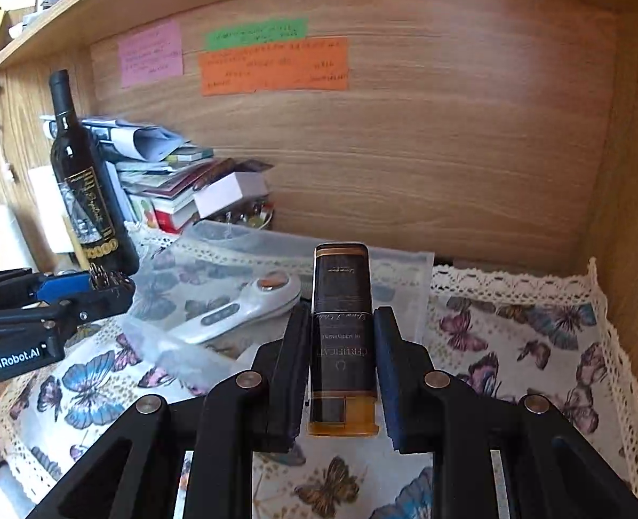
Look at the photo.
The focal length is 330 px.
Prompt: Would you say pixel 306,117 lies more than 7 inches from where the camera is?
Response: Yes

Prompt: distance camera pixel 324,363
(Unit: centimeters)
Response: 11.1 centimeters

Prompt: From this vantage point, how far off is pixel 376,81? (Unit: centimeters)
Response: 32.8 centimeters

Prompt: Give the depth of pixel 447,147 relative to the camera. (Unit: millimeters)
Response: 343 millimeters

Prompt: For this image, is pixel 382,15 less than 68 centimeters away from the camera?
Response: Yes

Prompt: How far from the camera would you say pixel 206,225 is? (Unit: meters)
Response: 0.362 meters

